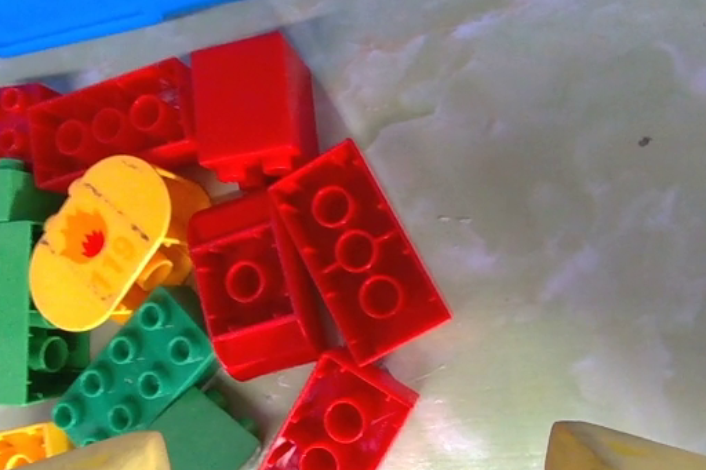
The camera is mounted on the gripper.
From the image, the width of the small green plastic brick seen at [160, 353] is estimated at 2.9 centimetres.
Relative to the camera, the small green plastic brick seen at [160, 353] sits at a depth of 18.1 centimetres.
